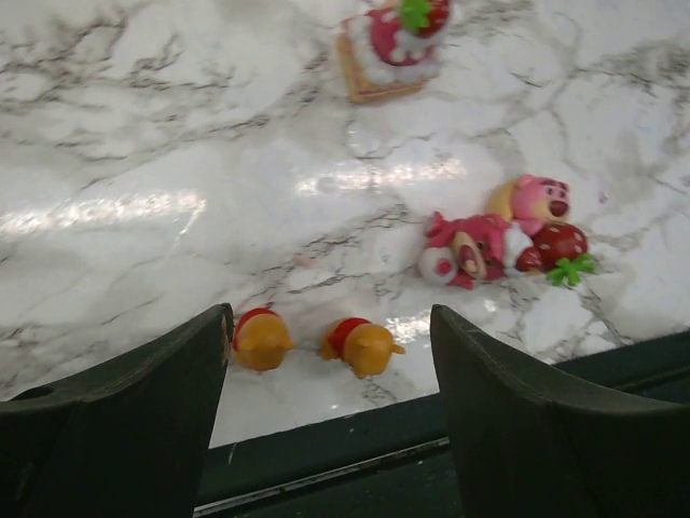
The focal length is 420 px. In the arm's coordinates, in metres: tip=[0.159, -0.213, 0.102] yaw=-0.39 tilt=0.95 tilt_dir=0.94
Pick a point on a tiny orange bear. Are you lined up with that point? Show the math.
Tiny orange bear: at (356, 340)
Going straight down, the gripper lands at: (286, 303)
Offset right in the image ≈ 0.027 m
Offset up in the image ≈ -0.016 m
Image right, in the arm's axes = (cos(yaw), sin(yaw)) = (cos(-0.39), sin(-0.39)) = (0.925, -0.380)
Image up, in the arm's axes = (-sin(yaw), cos(yaw)) = (0.380, 0.925)
Move = offset right × image right + offset up × image up = 0.027 × (0.925, -0.380) + (-0.016) × (0.380, 0.925) = (0.019, -0.025) m
Target = tip + move = (0.159, -0.213) + (0.019, -0.025) = (0.178, -0.238) m
Distance to move = √(0.019² + (-0.025)²) = 0.031 m
Lined up (within 0.02 m)? 0.031 ≥ 0.02, so no
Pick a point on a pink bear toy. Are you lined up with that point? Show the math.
Pink bear toy: at (530, 200)
Going straight down, the gripper lands at: (286, 303)
Offset right in the image ≈ 0.136 m
Offset up in the image ≈ 0.058 m
Image right, in the arm's axes = (cos(yaw), sin(yaw)) = (cos(-0.39), sin(-0.39)) = (0.925, -0.380)
Image up, in the arm's axes = (-sin(yaw), cos(yaw)) = (0.380, 0.925)
Move = offset right × image right + offset up × image up = 0.136 × (0.925, -0.380) + 0.058 × (0.380, 0.925) = (0.148, 0.002) m
Target = tip + move = (0.159, -0.213) + (0.148, 0.002) = (0.307, -0.211) m
Distance to move = √(0.148² + 0.002²) = 0.148 m
Lined up (within 0.02 m)? 0.148 ≥ 0.02, so no
